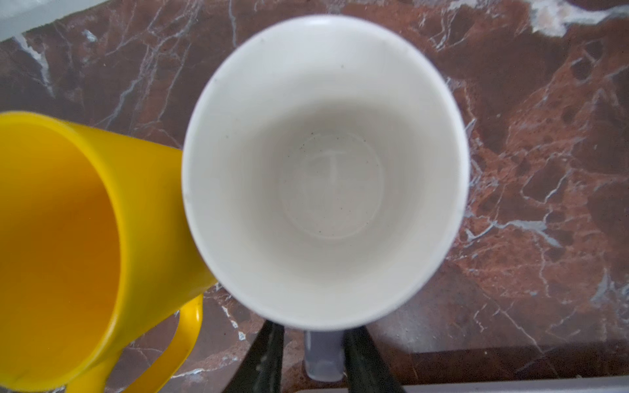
How far left or right of the fingertips is the lavender mug @ (323, 170)?
Answer:
Roughly 0.9 centimeters right.
How far left or right of the fingertips is the yellow mug @ (68, 238)?
Answer:
Roughly 11.1 centimeters left.
How far is the lavender mug @ (323, 170) displaced vertically from the end effector's aim, in the end effector frame?
Answer:
You need 3.6 centimeters up.
In the gripper's own coordinates, how far up or down is the yellow mug @ (68, 238) from its approach axis?
Answer:
Target offset 2.6 centimeters up.
How far ahead of the fingertips, along the approach axis, is the lavender mug @ (323, 170)?
Answer:
I'd say 7.5 centimeters.
